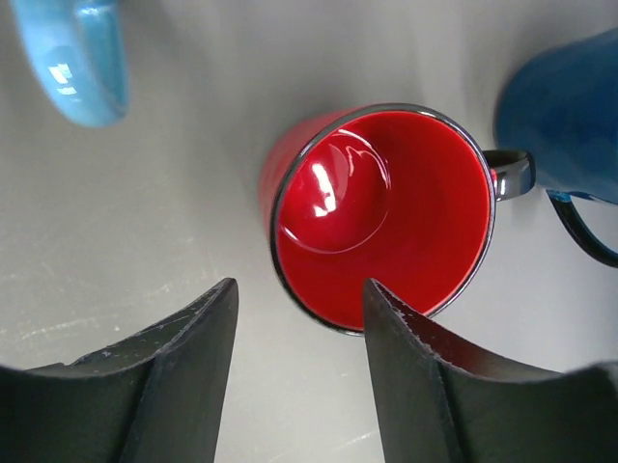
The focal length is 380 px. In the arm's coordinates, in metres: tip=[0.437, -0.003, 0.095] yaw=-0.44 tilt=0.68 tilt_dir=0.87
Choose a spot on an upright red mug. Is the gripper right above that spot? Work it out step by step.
Upright red mug: pixel (381, 217)
Spot straight below the gripper: (299, 286)
Offset right in the image ≈ 0.064 m
Offset up in the image ≈ 0.014 m
Image right, in the arm's axes = (cos(yaw), sin(yaw)) = (cos(-0.44), sin(-0.44)) = (0.905, -0.426)
Image up, in the arm's axes = (-sin(yaw), cos(yaw)) = (0.426, 0.905)
Move = offset right × image right + offset up × image up = 0.064 × (0.905, -0.426) + 0.014 × (0.426, 0.905) = (0.064, -0.015) m
Target = tip + move = (0.437, -0.003) + (0.064, -0.015) = (0.501, -0.018) m
Distance to move = √(0.064² + (-0.015)²) = 0.066 m
Lined up (within 0.02 m)? 0.066 ≥ 0.02, so no
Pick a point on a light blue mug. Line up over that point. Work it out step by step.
Light blue mug: pixel (77, 59)
Spot straight below the gripper: (299, 286)
Offset right in the image ≈ -0.066 m
Offset up in the image ≈ 0.076 m
Image right, in the arm's axes = (cos(yaw), sin(yaw)) = (cos(-0.44), sin(-0.44)) = (0.905, -0.426)
Image up, in the arm's axes = (-sin(yaw), cos(yaw)) = (0.426, 0.905)
Move = offset right × image right + offset up × image up = -0.066 × (0.905, -0.426) + 0.076 × (0.426, 0.905) = (-0.027, 0.097) m
Target = tip + move = (0.437, -0.003) + (-0.027, 0.097) = (0.410, 0.094) m
Distance to move = √((-0.027)² + 0.097²) = 0.101 m
Lined up before moving (within 0.02 m)? 0.101 ≥ 0.02, so no
